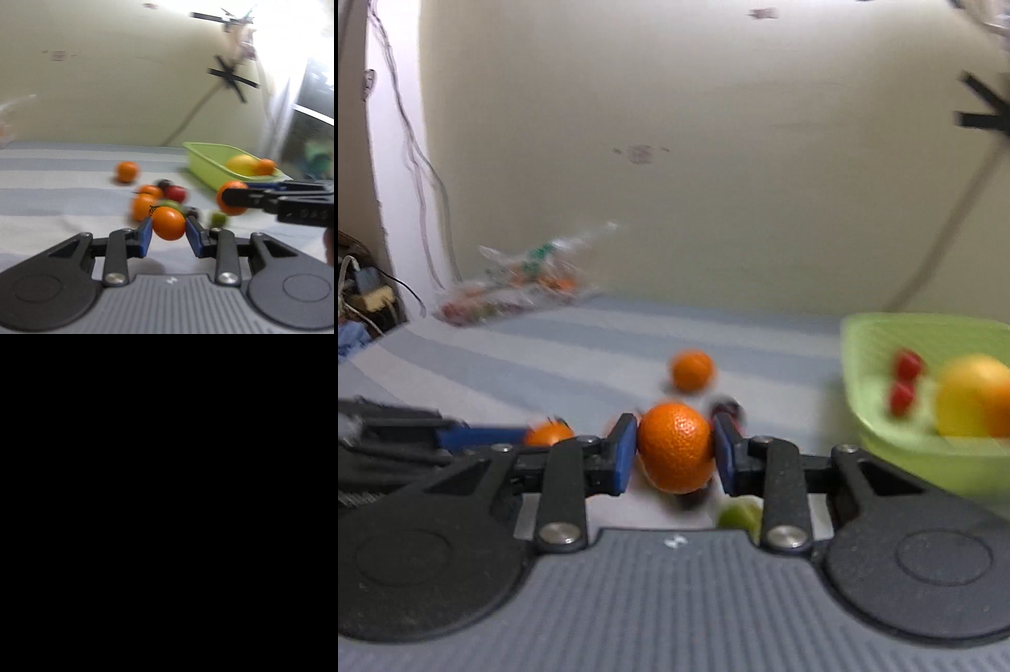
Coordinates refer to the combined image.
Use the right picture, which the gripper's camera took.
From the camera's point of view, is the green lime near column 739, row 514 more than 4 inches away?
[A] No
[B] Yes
[B] Yes

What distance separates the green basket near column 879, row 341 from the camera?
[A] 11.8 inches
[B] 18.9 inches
[A] 11.8 inches

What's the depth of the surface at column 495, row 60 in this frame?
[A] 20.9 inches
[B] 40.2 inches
[A] 20.9 inches

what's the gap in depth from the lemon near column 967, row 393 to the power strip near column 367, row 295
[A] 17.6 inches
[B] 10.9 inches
[A] 17.6 inches

